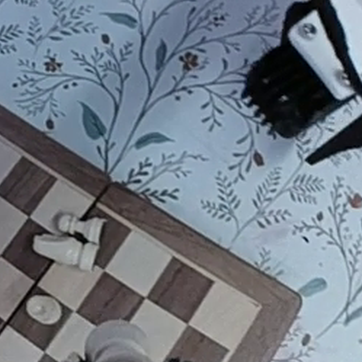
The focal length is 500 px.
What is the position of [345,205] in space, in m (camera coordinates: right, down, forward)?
(0.119, 0.019, 0.348)

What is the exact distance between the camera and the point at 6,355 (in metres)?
0.270

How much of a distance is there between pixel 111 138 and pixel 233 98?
9.7 centimetres

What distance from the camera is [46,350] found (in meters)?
0.273

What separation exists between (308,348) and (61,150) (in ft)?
0.688

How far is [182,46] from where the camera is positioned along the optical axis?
38.0 cm

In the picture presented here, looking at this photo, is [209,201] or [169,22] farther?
[169,22]

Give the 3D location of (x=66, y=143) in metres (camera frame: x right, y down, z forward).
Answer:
(-0.081, -0.027, 0.345)

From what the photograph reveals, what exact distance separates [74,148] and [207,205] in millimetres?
101

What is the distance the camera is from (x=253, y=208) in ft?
1.121

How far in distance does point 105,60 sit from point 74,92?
0.036 metres

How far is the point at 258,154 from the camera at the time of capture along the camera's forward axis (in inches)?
13.98

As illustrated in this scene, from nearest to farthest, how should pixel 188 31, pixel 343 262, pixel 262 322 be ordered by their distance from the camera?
pixel 262 322 → pixel 343 262 → pixel 188 31

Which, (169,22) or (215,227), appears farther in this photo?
(169,22)

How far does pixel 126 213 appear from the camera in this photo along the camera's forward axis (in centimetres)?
30.5

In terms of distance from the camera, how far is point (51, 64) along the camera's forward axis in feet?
1.195

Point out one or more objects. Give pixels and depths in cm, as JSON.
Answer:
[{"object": "board", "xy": [2, 183], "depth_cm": 30.4}]

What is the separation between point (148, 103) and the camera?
1.182ft
